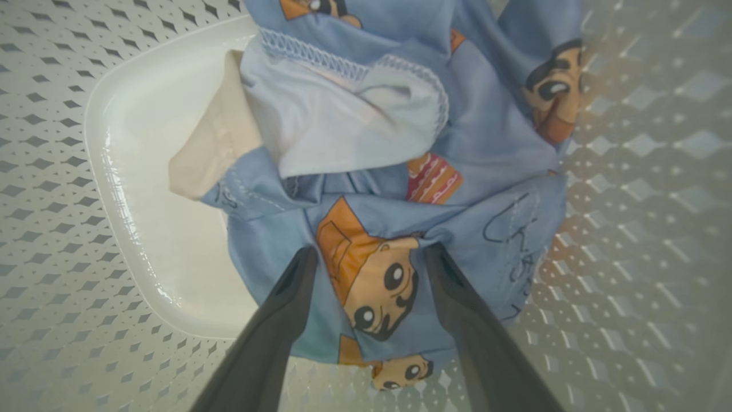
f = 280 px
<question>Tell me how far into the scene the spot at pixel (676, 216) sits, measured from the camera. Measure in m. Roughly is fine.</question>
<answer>0.08</answer>
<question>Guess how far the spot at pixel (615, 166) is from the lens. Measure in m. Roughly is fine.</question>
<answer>0.10</answer>
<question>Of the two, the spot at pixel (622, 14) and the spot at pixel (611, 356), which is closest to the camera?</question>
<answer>spot at pixel (622, 14)</answer>
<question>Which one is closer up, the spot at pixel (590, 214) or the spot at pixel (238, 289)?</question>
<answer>spot at pixel (590, 214)</answer>
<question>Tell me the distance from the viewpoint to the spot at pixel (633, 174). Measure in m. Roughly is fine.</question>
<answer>0.10</answer>
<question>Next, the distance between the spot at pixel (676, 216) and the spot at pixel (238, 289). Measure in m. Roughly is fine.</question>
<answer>0.22</answer>
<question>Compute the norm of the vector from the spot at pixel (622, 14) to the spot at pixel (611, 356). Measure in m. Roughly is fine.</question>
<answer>0.13</answer>
